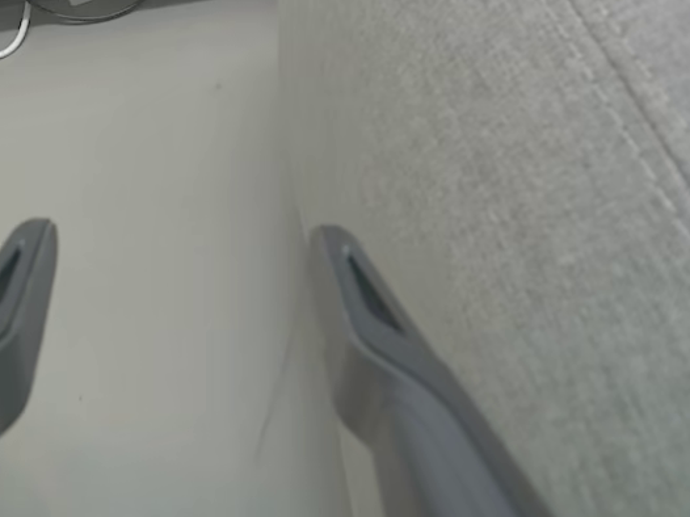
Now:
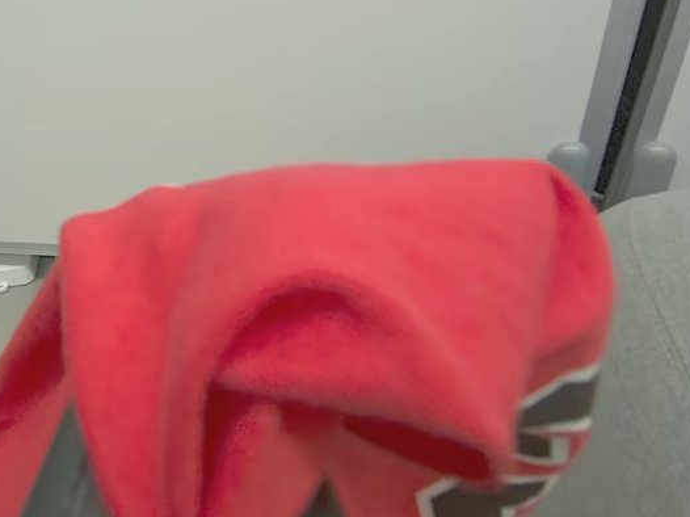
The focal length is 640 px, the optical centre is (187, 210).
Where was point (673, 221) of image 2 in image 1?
out of view
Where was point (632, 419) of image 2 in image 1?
out of view
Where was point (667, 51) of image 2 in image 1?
out of view
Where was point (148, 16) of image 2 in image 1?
out of view
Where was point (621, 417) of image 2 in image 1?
out of view
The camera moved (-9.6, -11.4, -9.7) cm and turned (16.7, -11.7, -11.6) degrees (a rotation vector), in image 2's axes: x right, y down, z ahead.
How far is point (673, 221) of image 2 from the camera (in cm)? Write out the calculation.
Match in image 1: out of view, so can't triangulate
Depth ≈ 38.2 cm
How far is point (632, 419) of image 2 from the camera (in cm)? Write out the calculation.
Match in image 1: out of view, so can't triangulate
Depth ≈ 30.5 cm
